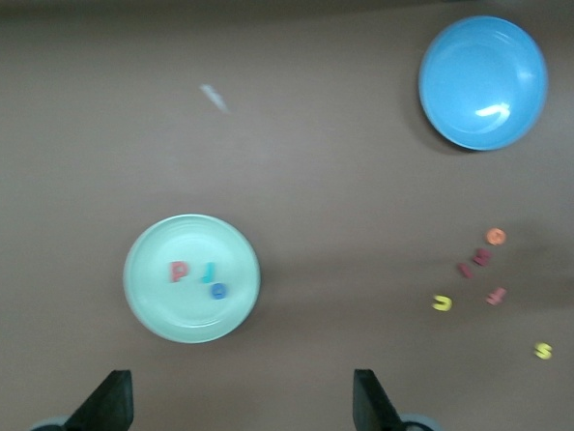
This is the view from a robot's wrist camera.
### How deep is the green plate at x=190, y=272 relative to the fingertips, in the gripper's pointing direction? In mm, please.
412 mm

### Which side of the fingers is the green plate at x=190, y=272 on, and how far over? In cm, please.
10.9 cm left

